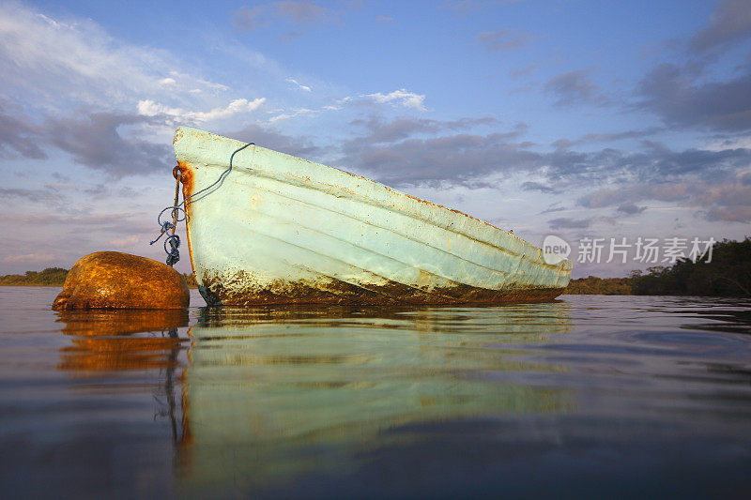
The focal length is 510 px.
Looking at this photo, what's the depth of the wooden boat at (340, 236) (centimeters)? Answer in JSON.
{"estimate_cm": 326.9}

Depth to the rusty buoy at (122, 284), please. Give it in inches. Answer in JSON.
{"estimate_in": 112.0}

